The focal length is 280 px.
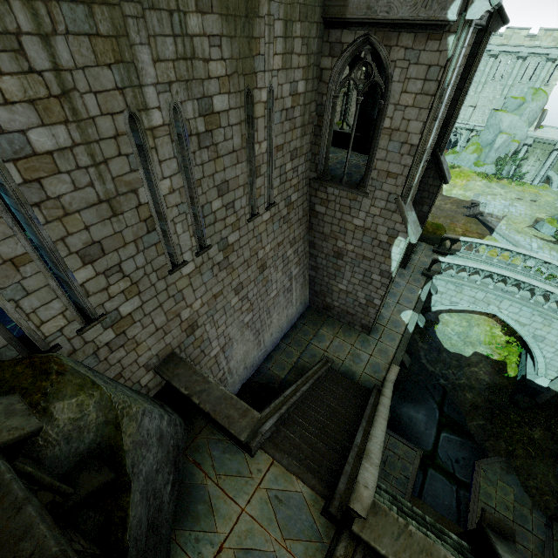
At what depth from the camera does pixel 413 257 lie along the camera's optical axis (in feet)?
64.8

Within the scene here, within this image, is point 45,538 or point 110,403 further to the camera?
point 110,403

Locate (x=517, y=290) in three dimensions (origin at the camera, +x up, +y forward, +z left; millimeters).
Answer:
(-709, 16797, -14356)

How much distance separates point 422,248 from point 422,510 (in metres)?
15.9

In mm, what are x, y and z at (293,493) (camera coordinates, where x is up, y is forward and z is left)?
(-4947, 6422, -331)

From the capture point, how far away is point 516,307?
638 inches

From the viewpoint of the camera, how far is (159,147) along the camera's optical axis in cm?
556

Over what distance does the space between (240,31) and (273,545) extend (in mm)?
10897

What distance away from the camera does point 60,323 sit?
5.32m

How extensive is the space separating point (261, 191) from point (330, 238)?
4.70 meters

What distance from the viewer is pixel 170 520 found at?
19.4 ft

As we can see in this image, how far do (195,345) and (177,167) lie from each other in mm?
5342

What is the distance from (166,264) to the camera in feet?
22.8

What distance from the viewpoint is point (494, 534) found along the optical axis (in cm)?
639

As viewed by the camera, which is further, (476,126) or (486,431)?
(476,126)

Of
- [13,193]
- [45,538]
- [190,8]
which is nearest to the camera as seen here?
[45,538]

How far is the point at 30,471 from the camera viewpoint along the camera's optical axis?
3195 mm

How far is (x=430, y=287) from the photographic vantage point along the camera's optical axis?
57.8 feet

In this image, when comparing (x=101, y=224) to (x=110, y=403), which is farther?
(x=101, y=224)

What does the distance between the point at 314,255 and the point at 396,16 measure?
28.7ft

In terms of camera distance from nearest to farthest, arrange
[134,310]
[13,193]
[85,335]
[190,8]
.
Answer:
1. [13,193]
2. [190,8]
3. [85,335]
4. [134,310]

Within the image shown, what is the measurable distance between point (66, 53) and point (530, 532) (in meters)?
24.0

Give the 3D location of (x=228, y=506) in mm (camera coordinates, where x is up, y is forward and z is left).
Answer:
(-5069, 6227, 1119)
